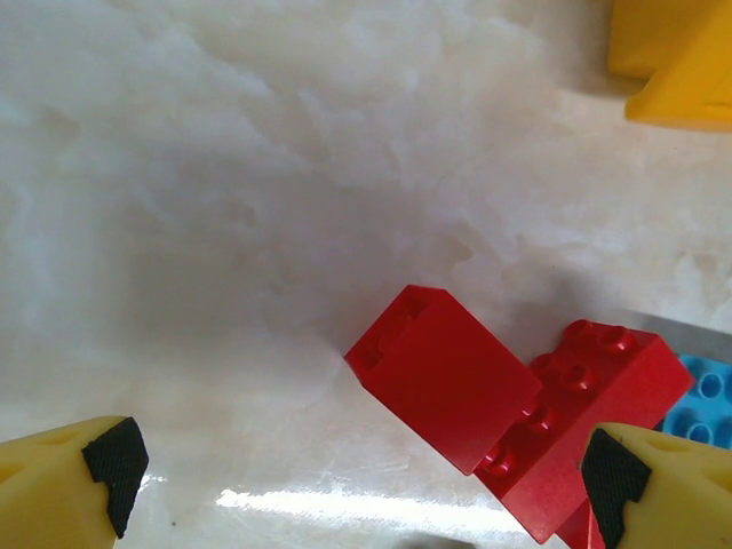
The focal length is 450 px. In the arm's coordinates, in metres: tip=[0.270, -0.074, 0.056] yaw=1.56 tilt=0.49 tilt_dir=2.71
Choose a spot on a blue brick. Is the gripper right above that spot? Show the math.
Blue brick: pixel (709, 407)
Where the gripper would land: (329, 386)
Error right in the picture ~ 0.118 m
Error up in the picture ~ -0.008 m
Picture right, in the arm's axes = (cos(yaw), sin(yaw)) = (cos(1.56), sin(1.56)) = (0.011, 1.000)
Picture up, in the arm's axes = (-sin(yaw), cos(yaw)) = (-1.000, 0.011)
Move = error right * picture right + error up * picture up = 0.118 * (0.011, 1.000) + (-0.008) * (-1.000, 0.011) = (0.009, 0.118) m
Target = tip + move = (0.270, -0.074) + (0.009, 0.118) = (0.279, 0.044) m
Distance to move = sqrt(0.009**2 + 0.118**2) = 0.118 m
Lined up (within 0.02 m)? 0.118 >= 0.02, so no
